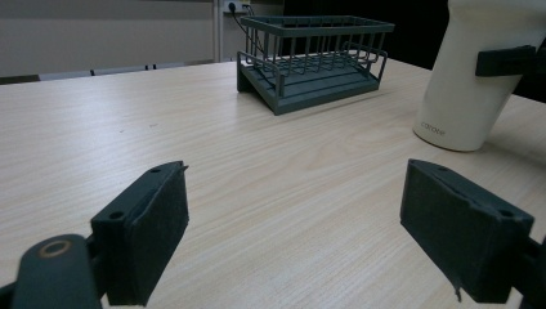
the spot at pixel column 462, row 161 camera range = 0.30 m
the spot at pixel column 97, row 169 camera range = 0.24 m
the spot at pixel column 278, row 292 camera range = 0.16 m
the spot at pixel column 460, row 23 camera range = 0.27 m
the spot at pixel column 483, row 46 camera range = 0.26 m
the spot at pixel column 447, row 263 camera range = 0.08 m
